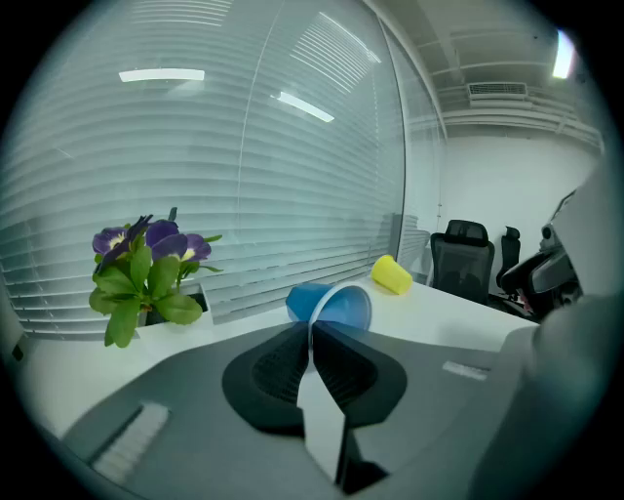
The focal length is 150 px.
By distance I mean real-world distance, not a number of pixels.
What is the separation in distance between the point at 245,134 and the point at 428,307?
43.6 centimetres

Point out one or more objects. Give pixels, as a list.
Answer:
- tipped blue cup (331, 305)

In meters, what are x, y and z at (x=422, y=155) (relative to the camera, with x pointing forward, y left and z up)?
(0.633, -0.621, 0.524)

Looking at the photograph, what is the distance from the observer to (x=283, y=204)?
23.4 cm

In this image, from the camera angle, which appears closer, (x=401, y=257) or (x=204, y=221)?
(x=204, y=221)

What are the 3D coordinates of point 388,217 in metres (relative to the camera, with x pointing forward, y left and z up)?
(0.464, -0.259, 0.106)

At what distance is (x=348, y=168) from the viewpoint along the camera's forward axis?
309 millimetres

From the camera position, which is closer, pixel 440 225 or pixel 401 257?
pixel 401 257

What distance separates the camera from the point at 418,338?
16.2cm

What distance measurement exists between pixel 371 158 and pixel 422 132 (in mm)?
750

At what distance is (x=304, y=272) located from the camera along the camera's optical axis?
0.29 meters

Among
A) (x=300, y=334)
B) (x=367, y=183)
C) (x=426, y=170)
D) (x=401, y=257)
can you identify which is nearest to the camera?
(x=300, y=334)

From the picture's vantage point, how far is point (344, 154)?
0.29 metres

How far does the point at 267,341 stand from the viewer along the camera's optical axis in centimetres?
7.5

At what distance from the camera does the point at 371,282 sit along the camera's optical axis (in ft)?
1.13

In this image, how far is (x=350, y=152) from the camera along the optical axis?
303mm

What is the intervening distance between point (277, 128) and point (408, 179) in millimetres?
495

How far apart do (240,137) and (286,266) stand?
219 millimetres
